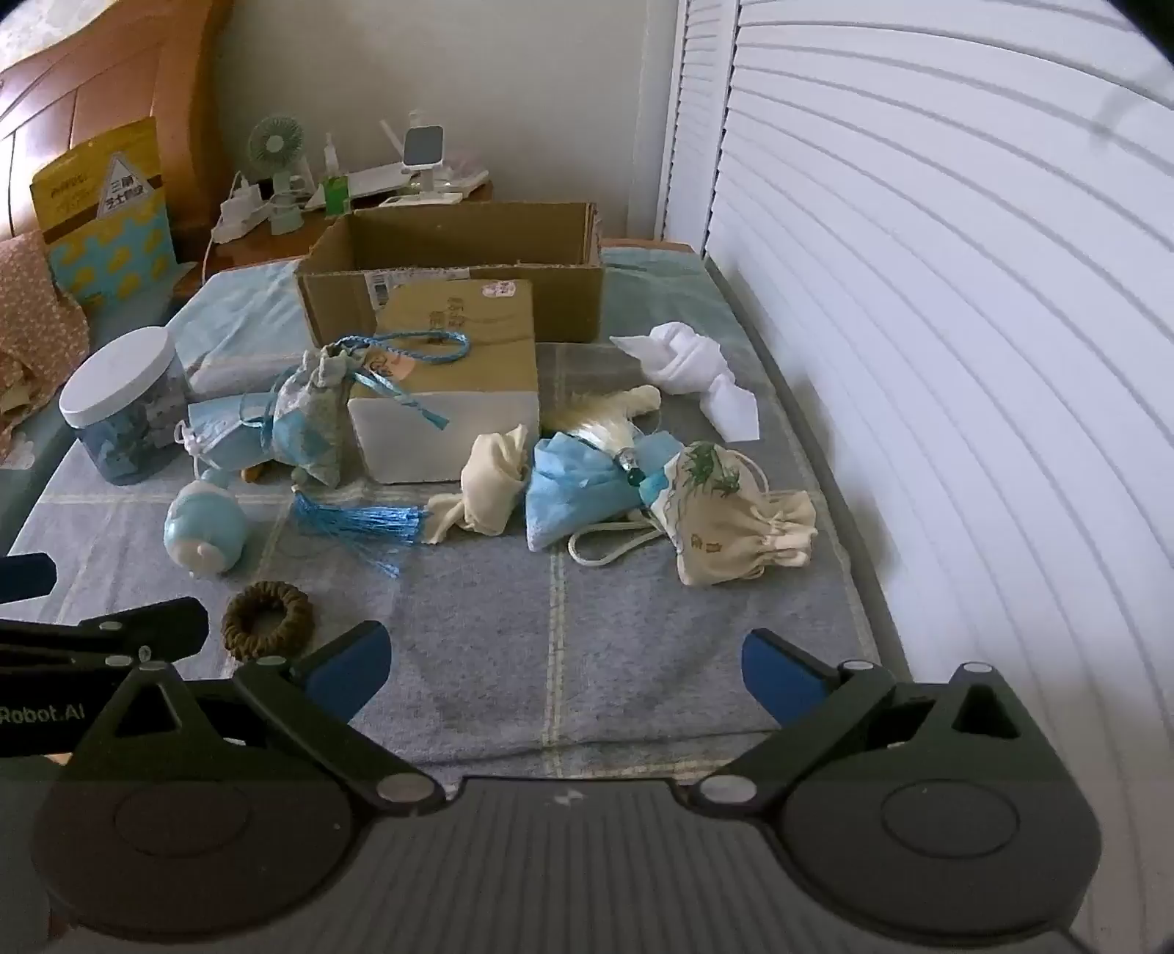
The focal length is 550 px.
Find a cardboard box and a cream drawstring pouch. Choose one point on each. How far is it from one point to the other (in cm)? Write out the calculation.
Cardboard box: at (540, 243), depth ≈ 44.9 cm
Cream drawstring pouch: at (731, 528), depth ≈ 24.2 cm
Difference across the image ≈ 26.6 cm
Depth difference = 44.9 - 24.2 = 20.7 cm
Total distance = √(difference across the image² + depth difference²) = √(26.6² + 20.7²) = 33.7 cm
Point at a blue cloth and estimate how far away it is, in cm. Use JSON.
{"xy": [577, 488], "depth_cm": 24.3}
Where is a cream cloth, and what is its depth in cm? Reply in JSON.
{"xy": [495, 472], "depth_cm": 24.5}
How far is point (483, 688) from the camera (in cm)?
21.6
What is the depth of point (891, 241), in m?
0.234
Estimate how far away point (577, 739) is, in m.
0.200
